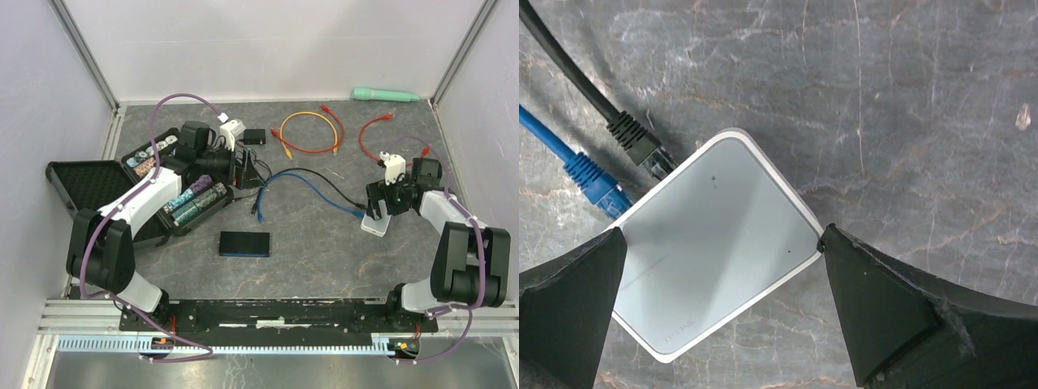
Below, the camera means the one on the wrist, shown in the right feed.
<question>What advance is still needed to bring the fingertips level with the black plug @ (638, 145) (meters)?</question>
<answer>0.031 m.</answer>
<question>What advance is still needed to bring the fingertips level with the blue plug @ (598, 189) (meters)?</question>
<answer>0.020 m.</answer>
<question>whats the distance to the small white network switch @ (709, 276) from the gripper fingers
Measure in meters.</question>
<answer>0.021 m.</answer>
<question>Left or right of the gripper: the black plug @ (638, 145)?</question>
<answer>Left.</answer>
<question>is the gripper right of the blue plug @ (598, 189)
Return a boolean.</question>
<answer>True</answer>
